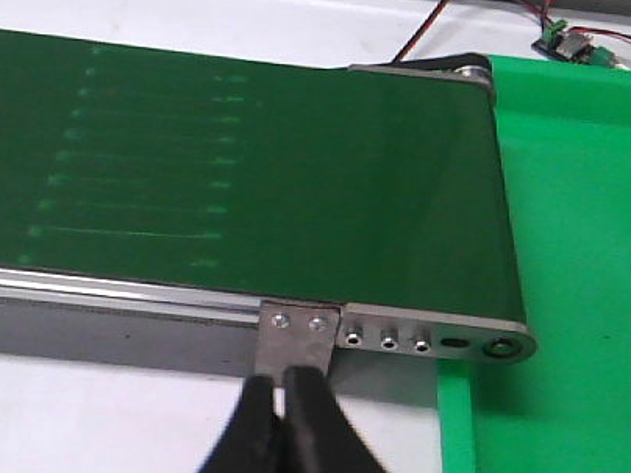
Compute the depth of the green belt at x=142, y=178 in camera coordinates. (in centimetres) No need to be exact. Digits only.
34
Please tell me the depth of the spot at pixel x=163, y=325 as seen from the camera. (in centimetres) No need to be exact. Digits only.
33
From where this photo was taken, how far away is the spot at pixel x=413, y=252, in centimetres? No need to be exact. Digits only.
33
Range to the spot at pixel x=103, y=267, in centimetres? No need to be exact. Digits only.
31
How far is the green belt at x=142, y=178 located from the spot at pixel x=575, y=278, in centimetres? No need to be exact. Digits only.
23
